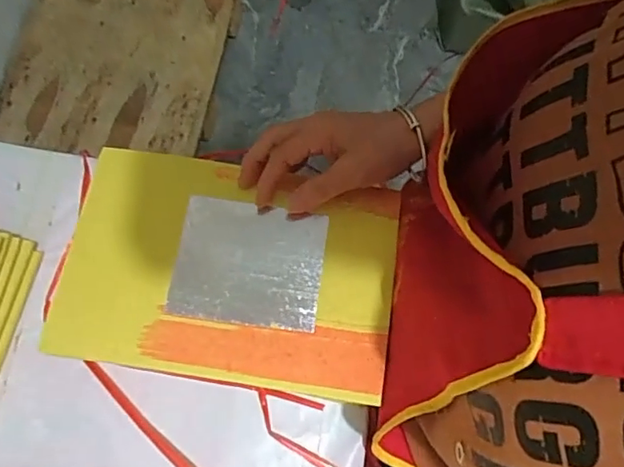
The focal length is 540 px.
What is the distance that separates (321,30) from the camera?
62.20 inches

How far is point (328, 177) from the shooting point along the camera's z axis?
379 mm

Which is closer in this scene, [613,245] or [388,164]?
[613,245]

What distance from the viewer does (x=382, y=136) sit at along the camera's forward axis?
1.222ft

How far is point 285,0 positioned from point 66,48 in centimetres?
66.7

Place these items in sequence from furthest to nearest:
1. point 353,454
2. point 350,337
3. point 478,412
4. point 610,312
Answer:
point 353,454 → point 350,337 → point 478,412 → point 610,312

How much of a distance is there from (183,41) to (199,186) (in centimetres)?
121.8

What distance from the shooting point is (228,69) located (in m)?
1.56

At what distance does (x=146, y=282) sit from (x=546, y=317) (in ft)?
0.89

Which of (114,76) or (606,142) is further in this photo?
(114,76)

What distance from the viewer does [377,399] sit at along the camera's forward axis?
35.3 cm

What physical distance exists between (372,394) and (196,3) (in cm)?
139.7

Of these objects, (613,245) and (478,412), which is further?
(478,412)

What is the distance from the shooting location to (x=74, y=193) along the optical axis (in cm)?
49.0

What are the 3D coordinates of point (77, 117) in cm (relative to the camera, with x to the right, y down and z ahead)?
(-60.4, -29.7, 138.7)

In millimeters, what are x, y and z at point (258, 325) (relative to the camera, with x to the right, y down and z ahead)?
(-37, 64, 373)

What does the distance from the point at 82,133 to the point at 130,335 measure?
118.6cm

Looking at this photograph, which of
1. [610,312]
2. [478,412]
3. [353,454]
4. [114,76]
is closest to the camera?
[610,312]

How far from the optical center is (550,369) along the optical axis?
0.19m

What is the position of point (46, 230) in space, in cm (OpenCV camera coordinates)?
(-24.0, -0.3, 48.7)

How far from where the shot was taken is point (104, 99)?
1.41 m

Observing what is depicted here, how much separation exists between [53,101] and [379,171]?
4.219 feet

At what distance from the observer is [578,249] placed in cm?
19.1
